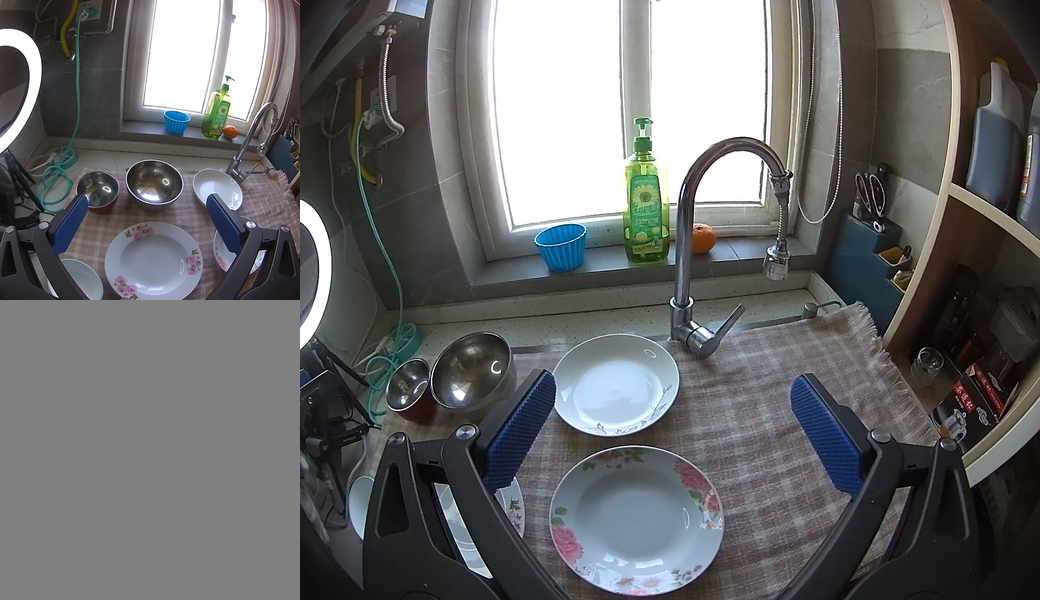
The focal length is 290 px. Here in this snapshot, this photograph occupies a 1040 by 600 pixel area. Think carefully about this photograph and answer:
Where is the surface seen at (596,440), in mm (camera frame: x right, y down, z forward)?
(-95, 189, 319)

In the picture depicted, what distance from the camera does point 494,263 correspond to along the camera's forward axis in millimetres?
598

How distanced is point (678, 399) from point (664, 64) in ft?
2.139

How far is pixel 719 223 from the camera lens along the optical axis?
0.701m

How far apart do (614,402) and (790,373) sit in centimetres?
27.0

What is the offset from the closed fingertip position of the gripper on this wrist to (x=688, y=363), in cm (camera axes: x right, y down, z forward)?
(2.6, 7.4, 30.1)

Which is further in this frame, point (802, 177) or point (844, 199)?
point (802, 177)

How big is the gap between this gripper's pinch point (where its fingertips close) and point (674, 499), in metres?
0.228

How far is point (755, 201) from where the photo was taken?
71.6cm

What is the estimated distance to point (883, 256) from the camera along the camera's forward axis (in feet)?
1.478

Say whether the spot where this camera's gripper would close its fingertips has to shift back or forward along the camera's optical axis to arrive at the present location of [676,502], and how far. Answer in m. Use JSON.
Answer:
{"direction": "forward", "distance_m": 0.121}

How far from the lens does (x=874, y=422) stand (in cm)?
31.5

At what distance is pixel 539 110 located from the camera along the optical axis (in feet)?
1.553

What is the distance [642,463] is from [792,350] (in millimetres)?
308

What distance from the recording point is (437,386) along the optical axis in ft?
0.951

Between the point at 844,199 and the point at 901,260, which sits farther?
the point at 844,199

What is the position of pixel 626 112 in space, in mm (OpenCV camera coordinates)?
(-92, -370, 499)

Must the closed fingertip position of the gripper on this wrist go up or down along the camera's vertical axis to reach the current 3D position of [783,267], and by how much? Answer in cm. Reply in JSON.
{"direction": "up", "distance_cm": 7.9}

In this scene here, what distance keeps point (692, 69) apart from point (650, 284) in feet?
1.636

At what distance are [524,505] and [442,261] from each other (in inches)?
20.30

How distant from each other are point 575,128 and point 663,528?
2.299ft

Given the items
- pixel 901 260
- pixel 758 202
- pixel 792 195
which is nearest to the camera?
pixel 901 260

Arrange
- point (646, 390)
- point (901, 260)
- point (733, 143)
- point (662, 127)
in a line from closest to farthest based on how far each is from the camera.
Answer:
point (733, 143)
point (646, 390)
point (901, 260)
point (662, 127)

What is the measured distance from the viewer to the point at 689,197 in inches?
13.48

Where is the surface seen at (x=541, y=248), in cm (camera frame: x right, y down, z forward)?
(-25.4, -8.5, 51.8)

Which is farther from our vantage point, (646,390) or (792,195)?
(792,195)

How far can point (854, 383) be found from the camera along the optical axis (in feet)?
1.239
